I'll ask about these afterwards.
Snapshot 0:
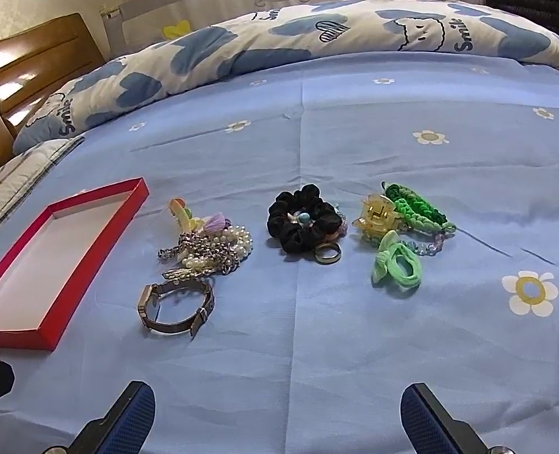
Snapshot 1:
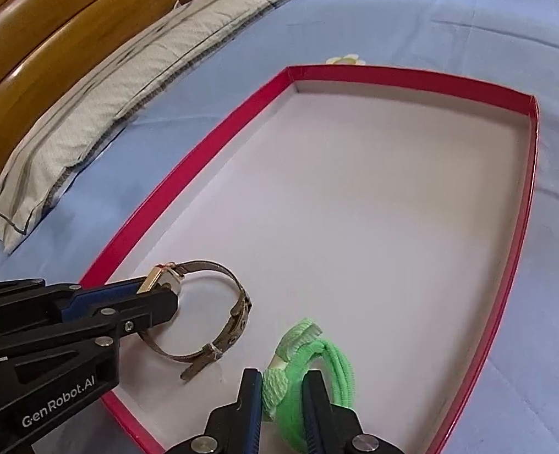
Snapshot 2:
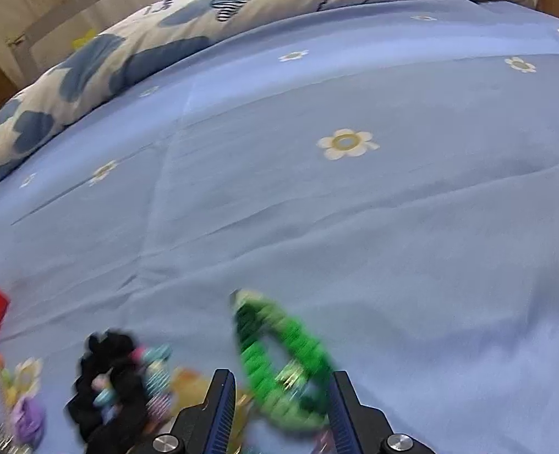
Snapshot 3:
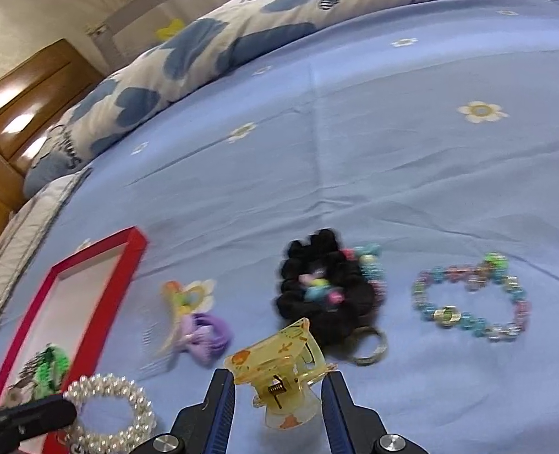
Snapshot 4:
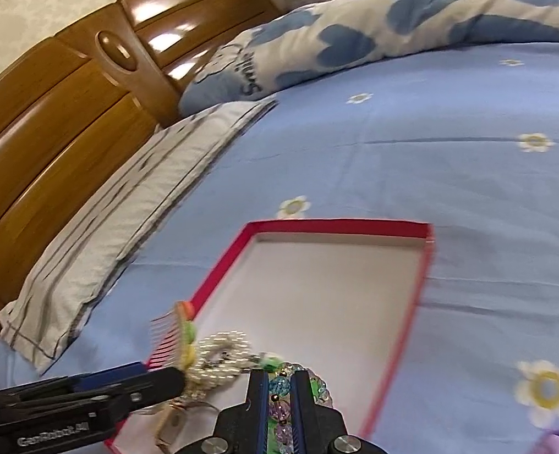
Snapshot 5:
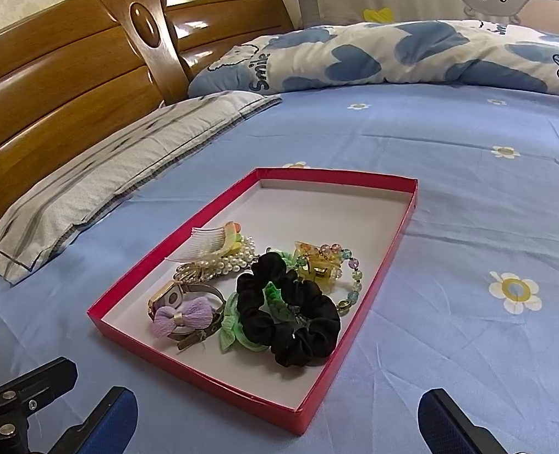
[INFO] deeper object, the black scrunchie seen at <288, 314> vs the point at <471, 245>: The point at <471, 245>.
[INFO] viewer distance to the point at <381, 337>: 8 inches.
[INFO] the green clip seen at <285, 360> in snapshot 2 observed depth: 6 inches.
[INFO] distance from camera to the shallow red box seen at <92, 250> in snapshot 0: 13 inches.
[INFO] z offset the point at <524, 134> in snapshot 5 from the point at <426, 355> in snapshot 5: 11 inches.
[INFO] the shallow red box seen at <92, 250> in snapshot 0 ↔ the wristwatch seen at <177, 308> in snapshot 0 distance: 6 inches.
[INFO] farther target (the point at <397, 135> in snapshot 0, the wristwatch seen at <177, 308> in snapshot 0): The point at <397, 135> in snapshot 0.
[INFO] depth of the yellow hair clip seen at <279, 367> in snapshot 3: 5 inches.
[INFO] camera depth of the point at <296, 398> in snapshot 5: 7 inches.
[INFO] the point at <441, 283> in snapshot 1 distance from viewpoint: 6 inches.
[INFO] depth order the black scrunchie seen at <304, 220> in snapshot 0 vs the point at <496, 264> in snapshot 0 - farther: The black scrunchie seen at <304, 220> in snapshot 0.
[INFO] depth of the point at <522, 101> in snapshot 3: 11 inches.
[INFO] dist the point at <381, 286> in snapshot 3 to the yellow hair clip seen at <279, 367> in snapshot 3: 4 inches.
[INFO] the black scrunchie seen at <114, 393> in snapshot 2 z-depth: 6 inches.
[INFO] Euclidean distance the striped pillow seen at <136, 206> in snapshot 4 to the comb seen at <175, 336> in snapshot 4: 17 inches.
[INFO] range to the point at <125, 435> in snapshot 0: 3 inches.
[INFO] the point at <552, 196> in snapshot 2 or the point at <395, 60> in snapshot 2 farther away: The point at <395, 60> in snapshot 2.
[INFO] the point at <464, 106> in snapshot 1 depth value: 8 inches.
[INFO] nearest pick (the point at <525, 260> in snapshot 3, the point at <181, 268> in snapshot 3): The point at <525, 260> in snapshot 3.
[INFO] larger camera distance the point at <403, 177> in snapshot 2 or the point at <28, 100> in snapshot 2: The point at <28, 100> in snapshot 2.
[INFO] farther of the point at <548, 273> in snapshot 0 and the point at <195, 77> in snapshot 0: The point at <195, 77> in snapshot 0.
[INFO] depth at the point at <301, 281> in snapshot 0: 10 inches.
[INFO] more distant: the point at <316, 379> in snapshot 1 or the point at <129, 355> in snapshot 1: The point at <129, 355> in snapshot 1.
